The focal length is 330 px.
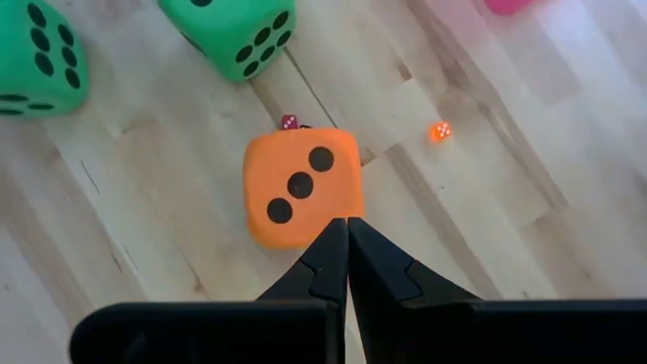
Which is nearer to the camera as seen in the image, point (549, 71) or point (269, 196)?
point (269, 196)

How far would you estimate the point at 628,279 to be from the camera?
11.67 inches

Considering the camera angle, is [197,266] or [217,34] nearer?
[217,34]

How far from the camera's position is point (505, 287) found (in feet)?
0.966

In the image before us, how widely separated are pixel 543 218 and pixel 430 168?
0.114 meters

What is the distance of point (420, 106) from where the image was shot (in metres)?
0.303

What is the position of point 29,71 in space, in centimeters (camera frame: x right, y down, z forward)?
(-20.8, -7.8, 23.2)

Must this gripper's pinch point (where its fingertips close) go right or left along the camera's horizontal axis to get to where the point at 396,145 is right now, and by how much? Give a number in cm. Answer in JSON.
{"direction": "right", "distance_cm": 5.7}

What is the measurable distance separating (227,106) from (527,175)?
0.919ft

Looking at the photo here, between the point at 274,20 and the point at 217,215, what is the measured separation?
168 mm

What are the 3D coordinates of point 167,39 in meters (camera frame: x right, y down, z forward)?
(-0.142, -0.129, 0.301)

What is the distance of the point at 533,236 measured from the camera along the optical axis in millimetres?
298

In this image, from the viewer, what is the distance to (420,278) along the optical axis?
6.6 cm

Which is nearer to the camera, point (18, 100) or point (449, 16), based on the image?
point (18, 100)

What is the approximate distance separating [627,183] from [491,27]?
0.191 metres

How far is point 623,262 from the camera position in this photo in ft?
0.976

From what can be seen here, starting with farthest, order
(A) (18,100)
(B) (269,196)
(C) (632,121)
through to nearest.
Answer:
(C) (632,121)
(A) (18,100)
(B) (269,196)

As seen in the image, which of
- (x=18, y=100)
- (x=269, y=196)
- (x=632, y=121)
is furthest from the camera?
(x=632, y=121)

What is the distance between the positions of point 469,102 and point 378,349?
0.933 feet

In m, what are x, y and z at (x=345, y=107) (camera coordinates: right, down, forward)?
(0.021, -0.067, 0.301)

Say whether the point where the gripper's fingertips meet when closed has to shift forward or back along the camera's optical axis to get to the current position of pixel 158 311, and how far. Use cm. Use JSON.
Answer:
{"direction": "back", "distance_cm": 7.4}

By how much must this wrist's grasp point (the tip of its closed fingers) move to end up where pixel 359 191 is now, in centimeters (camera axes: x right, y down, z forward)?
(1.4, -1.2, 11.1)

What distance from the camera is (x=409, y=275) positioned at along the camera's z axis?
6.7cm

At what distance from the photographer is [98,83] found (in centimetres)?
29.7

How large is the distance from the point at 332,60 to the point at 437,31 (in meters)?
0.102

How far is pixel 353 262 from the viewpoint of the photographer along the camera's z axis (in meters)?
0.089

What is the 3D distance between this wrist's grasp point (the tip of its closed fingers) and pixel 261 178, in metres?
0.121
